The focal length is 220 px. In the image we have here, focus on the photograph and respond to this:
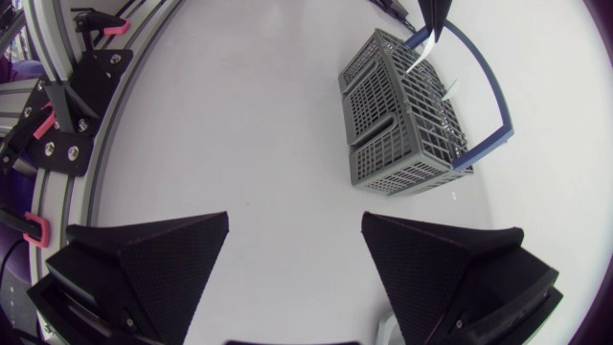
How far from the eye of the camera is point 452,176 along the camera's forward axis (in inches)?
9.47

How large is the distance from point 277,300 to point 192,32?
0.396 meters

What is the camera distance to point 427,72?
0.284 meters

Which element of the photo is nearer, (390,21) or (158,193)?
(158,193)

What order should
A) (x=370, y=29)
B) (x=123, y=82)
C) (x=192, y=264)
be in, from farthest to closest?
(x=370, y=29)
(x=123, y=82)
(x=192, y=264)

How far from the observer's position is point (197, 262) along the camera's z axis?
0.225ft

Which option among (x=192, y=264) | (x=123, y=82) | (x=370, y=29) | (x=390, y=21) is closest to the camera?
(x=192, y=264)

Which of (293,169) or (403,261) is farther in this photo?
(293,169)

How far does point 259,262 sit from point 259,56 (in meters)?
0.291

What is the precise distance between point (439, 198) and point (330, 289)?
29.9 centimetres

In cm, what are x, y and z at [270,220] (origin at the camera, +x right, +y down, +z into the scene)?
(-2.9, 6.3, 22.4)

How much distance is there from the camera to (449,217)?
0.367 metres

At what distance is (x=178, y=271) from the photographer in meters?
0.056

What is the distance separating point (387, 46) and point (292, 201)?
238mm

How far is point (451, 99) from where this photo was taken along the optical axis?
25.43 inches

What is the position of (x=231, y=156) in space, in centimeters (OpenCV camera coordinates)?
(-7.4, -0.5, 23.4)

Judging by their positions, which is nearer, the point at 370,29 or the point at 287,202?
the point at 287,202

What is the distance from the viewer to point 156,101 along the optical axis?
0.218 meters

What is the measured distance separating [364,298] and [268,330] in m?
0.127

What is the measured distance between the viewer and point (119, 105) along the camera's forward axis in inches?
7.09

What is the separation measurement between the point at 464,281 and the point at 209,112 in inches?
10.60

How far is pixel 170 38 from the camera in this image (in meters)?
0.258

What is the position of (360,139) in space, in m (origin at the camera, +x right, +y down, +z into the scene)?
(0.084, -0.030, 0.284)
